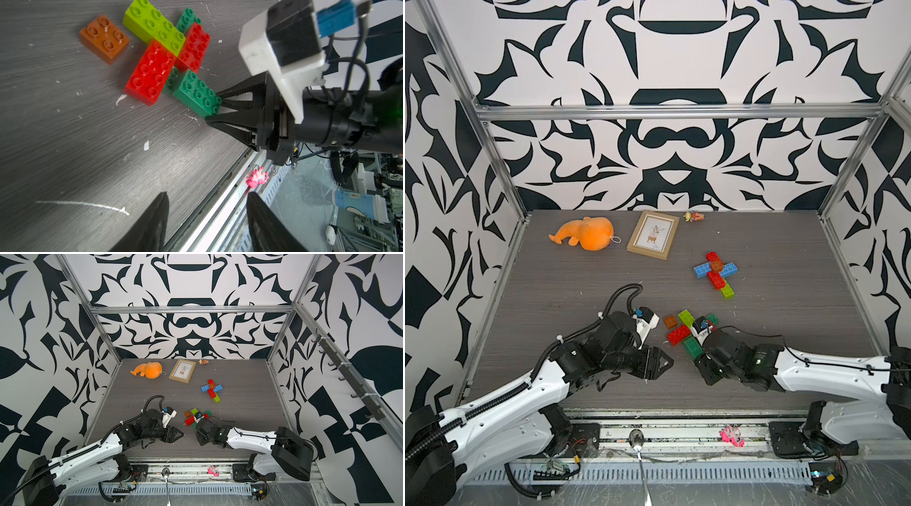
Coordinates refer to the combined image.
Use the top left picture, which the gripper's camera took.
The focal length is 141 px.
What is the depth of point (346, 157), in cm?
75.6
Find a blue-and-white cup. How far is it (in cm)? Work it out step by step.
Pixel: (357, 202)
Endpoints: (358, 214), (365, 194)
Span in the image = √((365 - 358)² + (214 - 194)²) = 21 px
True span ≈ 7.9 cm
Distance from the camera = focal length × true span / span in the image = 141 × 7.9 / 21 = 53.0 cm
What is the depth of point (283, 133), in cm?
13.5
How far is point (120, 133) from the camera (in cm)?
16.2
